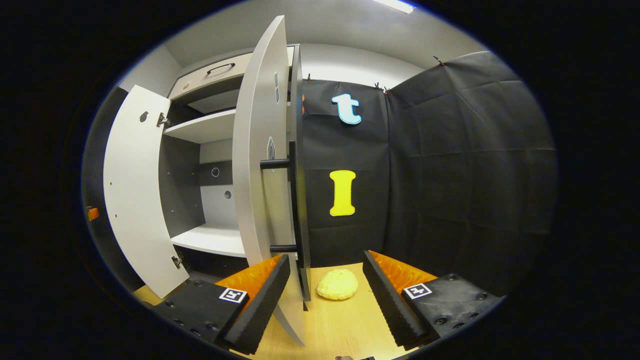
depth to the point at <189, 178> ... 508 mm
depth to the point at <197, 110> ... 494 mm
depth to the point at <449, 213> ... 581 mm
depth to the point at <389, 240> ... 1025 mm
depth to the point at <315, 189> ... 1029 mm
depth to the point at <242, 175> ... 109 mm
